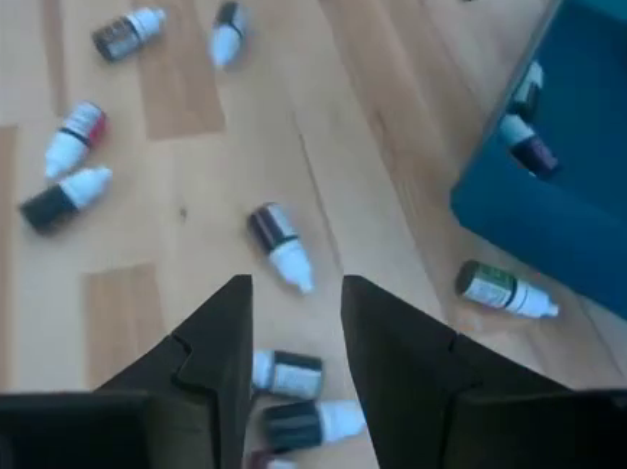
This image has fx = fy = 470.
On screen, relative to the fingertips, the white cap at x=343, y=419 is lower.
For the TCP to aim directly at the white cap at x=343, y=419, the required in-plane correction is 3 cm right and 10 cm down.
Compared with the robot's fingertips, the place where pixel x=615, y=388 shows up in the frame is lower.
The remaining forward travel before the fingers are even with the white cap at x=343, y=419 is 6 cm.
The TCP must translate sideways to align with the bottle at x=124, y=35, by 9 cm left.
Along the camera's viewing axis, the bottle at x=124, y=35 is 29 cm out.
